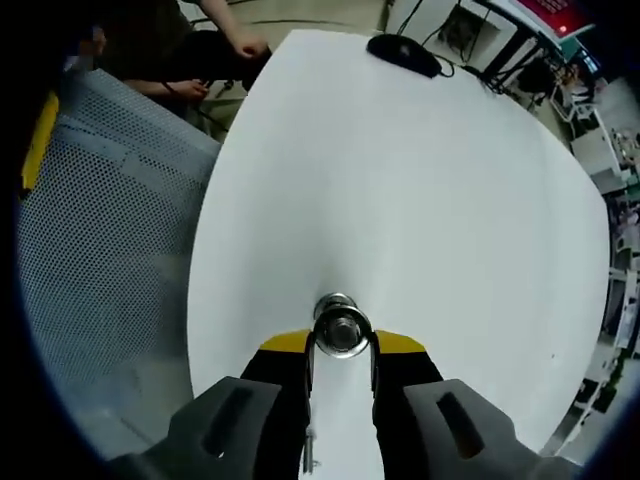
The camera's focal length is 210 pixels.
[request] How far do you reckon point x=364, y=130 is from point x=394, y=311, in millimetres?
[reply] about 185 mm
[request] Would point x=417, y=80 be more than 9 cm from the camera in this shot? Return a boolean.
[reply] true
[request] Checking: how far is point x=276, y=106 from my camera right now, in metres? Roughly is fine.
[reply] about 0.20 m
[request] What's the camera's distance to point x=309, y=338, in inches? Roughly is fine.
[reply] about 4 in
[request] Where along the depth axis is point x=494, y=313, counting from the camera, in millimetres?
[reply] about 189 mm
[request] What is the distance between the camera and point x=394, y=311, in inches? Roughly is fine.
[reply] about 7 in
